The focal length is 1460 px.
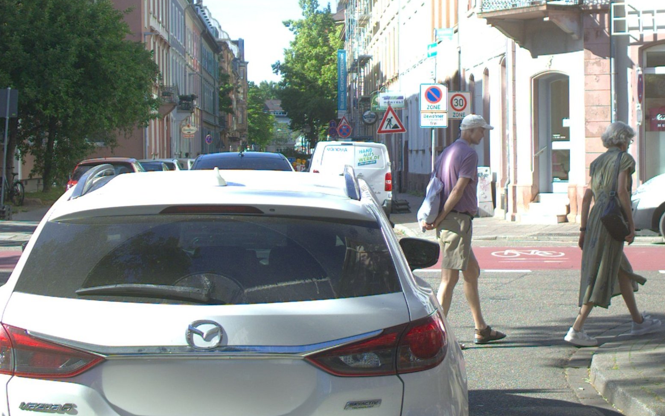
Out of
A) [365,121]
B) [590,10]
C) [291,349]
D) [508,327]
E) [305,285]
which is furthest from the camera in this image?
[365,121]

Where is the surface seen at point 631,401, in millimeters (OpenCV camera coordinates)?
(1823, 1171, 8944)

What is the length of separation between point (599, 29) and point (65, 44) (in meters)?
19.1

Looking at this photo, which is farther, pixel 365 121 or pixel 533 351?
pixel 365 121

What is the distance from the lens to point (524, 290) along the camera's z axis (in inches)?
620

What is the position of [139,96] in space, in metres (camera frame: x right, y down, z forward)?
(-5.67, -3.25, 42.99)

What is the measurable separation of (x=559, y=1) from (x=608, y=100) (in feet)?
7.16

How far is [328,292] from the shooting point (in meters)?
4.66

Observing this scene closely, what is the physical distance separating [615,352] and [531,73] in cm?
1976

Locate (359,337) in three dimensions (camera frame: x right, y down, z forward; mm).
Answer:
(85, 402, 4594)

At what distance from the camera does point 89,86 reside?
42.3 metres

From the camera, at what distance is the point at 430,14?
176 ft

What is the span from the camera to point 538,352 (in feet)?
36.9

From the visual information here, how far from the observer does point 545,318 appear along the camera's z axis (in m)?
13.3

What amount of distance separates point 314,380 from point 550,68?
25.8 meters

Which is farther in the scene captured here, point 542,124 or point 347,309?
point 542,124

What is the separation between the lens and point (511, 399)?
927cm

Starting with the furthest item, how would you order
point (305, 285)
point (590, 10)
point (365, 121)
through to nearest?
point (365, 121) > point (590, 10) > point (305, 285)

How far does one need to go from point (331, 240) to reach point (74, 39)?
38587 millimetres

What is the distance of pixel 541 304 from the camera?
47.5ft

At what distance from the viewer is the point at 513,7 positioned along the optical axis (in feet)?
96.1

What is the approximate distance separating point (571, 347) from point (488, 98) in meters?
25.8
